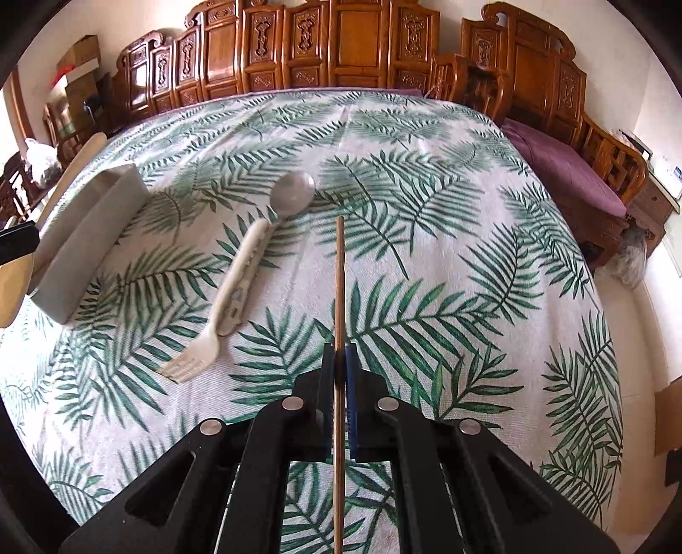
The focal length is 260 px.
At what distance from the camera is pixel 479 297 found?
0.563ft

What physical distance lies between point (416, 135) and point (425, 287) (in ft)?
0.911

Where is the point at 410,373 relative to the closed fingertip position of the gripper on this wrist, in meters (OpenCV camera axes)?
(0.040, 0.013, 0.014)

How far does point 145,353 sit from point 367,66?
4.164 ft

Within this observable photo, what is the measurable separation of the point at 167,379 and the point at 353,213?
0.644ft

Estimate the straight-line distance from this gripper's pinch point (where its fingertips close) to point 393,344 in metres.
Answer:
0.041

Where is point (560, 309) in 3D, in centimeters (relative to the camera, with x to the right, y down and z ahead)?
(18.7, 1.8, 16.3)

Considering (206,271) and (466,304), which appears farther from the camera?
(206,271)

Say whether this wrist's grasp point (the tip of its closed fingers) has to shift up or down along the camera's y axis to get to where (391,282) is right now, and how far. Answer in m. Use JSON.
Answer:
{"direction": "up", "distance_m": 0.040}

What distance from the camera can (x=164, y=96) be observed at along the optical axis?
99.1 cm

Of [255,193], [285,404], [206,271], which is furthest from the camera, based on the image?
[255,193]

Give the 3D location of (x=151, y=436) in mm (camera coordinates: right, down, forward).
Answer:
(-120, 95, 115)

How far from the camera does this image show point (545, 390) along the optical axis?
0.128 m

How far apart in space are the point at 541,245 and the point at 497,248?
0.215 feet

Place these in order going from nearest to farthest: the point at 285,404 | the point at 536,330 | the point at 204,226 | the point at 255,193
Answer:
the point at 285,404 → the point at 536,330 → the point at 204,226 → the point at 255,193

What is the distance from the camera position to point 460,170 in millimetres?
275

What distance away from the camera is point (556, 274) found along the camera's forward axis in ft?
0.604

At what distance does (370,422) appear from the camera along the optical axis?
0.247 feet

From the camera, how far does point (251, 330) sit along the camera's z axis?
160 mm

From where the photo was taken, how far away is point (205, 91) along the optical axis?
992mm

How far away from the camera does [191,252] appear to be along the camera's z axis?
0.662ft

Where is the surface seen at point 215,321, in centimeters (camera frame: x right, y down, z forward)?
(-8.3, 2.3, 16.3)

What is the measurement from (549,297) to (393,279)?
14.1cm

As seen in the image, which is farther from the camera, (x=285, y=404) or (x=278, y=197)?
(x=278, y=197)

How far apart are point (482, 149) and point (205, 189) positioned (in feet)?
1.297

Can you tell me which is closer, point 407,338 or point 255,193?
point 407,338

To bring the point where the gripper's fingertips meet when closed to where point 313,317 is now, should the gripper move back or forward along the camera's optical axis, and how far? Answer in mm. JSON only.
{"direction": "forward", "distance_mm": 37}
